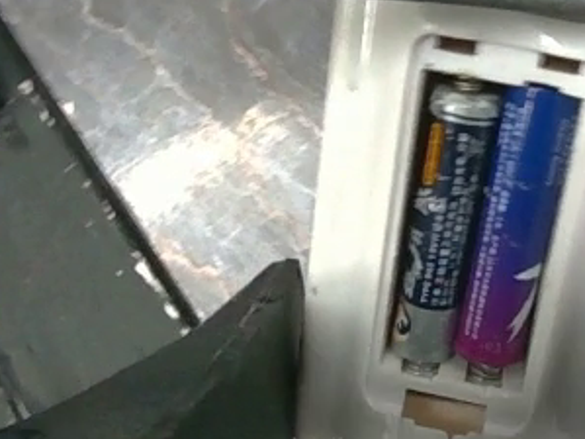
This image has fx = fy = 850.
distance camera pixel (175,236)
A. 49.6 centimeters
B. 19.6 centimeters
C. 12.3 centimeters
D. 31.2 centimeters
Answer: D. 31.2 centimeters
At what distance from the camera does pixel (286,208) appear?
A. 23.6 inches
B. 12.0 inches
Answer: B. 12.0 inches
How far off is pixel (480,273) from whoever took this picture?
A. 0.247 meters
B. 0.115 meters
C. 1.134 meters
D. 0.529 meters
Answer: B. 0.115 meters
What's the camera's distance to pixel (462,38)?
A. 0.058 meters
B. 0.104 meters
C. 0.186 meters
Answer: B. 0.104 meters
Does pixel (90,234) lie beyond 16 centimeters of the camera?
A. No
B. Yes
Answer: B. Yes
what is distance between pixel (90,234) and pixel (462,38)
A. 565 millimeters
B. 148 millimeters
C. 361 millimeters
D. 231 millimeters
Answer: D. 231 millimeters
